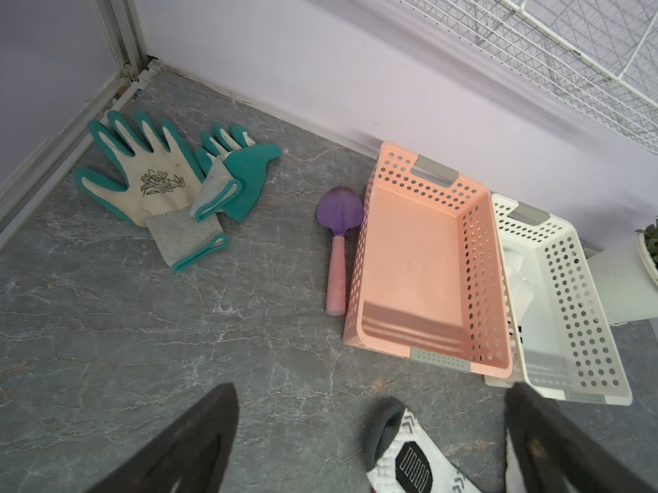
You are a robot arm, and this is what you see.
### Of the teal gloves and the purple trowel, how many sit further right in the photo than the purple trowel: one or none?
None

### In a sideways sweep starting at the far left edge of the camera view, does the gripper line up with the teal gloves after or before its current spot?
Before

